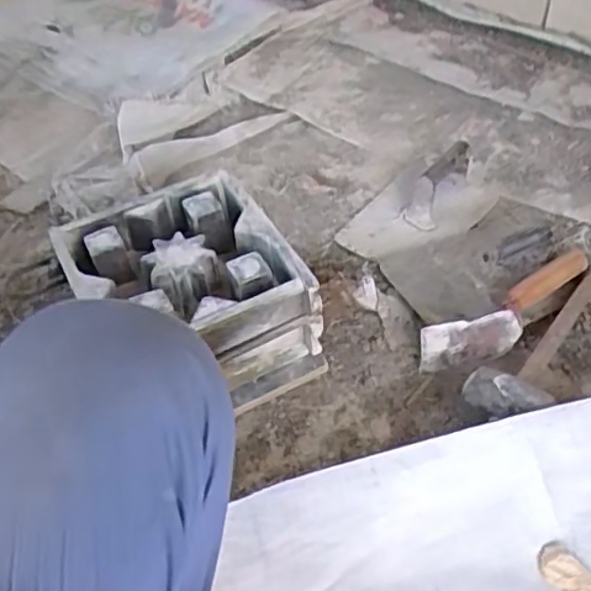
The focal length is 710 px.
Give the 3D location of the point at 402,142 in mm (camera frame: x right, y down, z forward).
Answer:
(169, -241, 1132)

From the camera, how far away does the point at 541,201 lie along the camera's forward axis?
1035 mm

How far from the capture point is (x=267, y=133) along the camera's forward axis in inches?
45.98

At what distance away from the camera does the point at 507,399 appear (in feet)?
2.414

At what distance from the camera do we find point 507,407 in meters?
0.731

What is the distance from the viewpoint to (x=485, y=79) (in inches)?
52.11

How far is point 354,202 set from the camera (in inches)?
41.66

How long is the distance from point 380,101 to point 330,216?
1.134ft

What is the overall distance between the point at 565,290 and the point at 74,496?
2.374 feet

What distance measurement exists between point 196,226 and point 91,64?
0.563m

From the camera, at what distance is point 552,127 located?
1.183 meters

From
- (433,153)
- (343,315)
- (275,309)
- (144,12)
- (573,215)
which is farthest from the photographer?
(144,12)

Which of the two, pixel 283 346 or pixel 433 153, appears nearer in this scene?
pixel 283 346

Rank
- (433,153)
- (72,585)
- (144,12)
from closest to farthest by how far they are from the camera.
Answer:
(72,585), (433,153), (144,12)

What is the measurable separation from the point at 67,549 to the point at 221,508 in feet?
0.317

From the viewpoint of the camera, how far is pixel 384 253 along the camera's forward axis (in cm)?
96.2

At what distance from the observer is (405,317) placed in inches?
34.77

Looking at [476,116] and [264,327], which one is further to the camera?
[476,116]

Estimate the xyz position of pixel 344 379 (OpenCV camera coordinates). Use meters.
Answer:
(0.057, 0.098, 0.828)

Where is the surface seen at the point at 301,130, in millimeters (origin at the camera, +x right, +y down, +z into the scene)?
(10, -270, 1177)

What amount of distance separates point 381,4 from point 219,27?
36.5 centimetres

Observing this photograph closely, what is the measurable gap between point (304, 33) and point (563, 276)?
0.790m

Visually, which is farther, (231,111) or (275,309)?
(231,111)
